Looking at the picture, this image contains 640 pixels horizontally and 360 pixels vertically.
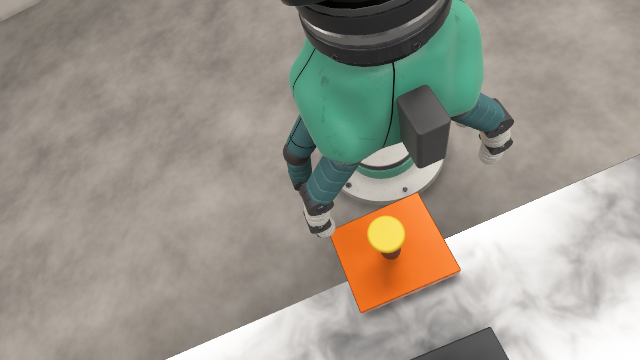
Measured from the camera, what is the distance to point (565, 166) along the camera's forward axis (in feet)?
4.288

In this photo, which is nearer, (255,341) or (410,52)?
(410,52)

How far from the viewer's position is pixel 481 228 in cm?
50.2

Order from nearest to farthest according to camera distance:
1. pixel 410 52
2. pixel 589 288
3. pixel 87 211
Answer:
pixel 410 52
pixel 589 288
pixel 87 211

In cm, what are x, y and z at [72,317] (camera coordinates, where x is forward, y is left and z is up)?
(153.4, 103.1, -57.3)

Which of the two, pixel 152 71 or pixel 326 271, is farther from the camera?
pixel 152 71

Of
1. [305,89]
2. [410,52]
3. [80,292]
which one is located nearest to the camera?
[410,52]

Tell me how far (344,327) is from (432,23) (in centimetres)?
44.2

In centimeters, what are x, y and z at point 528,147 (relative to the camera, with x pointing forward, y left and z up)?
(136.7, -77.4, 12.1)

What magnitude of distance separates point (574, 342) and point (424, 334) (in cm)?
16.7

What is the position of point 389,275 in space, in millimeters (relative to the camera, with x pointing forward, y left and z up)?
(484, -91, -126)

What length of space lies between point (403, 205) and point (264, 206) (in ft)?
3.523

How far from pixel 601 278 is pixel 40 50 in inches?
120.51

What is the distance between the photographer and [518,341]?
0.439 meters

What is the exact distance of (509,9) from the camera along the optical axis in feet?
5.382

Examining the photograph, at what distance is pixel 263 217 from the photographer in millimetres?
1511

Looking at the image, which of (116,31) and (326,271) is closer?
(326,271)

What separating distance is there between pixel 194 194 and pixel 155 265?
0.335 m

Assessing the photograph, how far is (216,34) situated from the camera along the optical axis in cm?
204.4

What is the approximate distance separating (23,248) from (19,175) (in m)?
0.451

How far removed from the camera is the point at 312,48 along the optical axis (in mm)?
158

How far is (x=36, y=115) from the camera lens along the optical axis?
213.1 cm

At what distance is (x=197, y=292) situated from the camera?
1.446 metres
